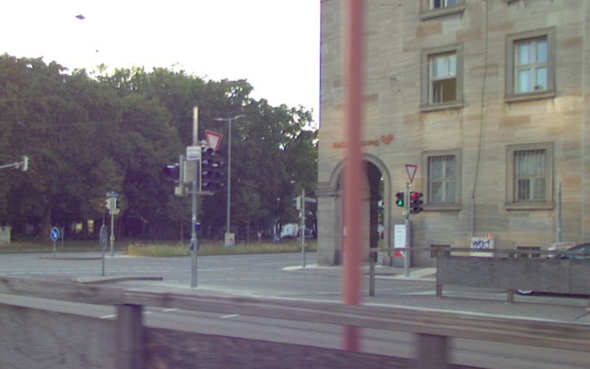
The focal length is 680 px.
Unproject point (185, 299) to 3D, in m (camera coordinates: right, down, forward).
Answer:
(-2.41, 2.44, 14.76)

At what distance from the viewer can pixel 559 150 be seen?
27537 millimetres

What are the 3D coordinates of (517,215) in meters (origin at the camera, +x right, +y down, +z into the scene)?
(8.33, 1.18, 28.16)

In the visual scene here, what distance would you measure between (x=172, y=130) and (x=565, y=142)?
154ft

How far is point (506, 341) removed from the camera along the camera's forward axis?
33.9ft

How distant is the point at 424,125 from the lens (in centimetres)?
3037

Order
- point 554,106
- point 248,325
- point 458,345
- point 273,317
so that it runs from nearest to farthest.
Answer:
point 458,345, point 248,325, point 273,317, point 554,106

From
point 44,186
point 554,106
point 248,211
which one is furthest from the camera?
point 248,211

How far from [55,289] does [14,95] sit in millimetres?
38631

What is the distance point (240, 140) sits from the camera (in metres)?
76.8

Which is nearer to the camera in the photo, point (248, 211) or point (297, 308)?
point (297, 308)

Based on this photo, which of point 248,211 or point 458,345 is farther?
point 248,211

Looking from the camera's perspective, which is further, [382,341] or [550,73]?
[550,73]

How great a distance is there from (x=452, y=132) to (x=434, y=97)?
2.14 metres

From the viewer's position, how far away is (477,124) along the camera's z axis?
95.8ft

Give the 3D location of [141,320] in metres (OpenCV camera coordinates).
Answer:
(-2.52, 2.17, 10.91)

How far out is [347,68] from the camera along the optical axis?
9.00 ft

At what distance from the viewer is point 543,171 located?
28.1m

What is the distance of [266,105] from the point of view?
3119 inches

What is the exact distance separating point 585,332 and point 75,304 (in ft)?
28.7

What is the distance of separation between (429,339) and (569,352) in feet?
5.85

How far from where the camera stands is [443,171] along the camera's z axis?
30.0 m

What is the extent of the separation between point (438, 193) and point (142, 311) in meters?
19.8
